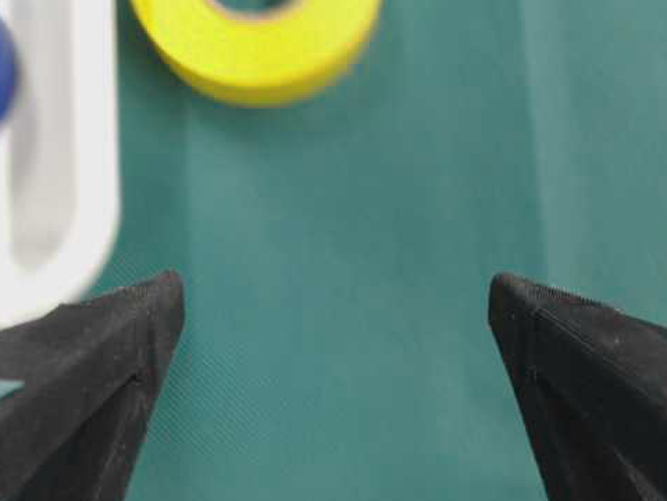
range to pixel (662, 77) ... 27.1 cm
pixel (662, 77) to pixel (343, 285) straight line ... 11.6 cm
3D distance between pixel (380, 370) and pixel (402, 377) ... 0.7 cm
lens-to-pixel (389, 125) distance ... 26.7 cm
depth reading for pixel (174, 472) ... 24.7 cm
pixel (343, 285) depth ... 25.8 cm
